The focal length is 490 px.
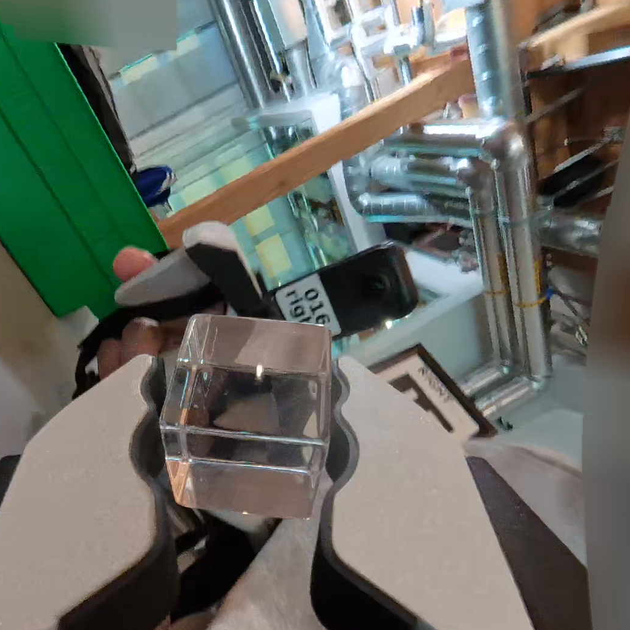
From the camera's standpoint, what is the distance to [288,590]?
298 mm

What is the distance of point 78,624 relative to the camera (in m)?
0.054

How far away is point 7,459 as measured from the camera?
0.266ft

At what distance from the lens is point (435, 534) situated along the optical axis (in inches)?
2.91

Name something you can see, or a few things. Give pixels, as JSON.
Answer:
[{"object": "clear acrylic cube", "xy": [248, 427]}]

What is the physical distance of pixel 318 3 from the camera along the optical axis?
14.434 feet

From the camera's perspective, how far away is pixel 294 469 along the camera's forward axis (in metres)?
0.119

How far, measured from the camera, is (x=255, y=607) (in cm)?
28.3

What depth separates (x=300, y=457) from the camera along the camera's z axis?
0.386 ft
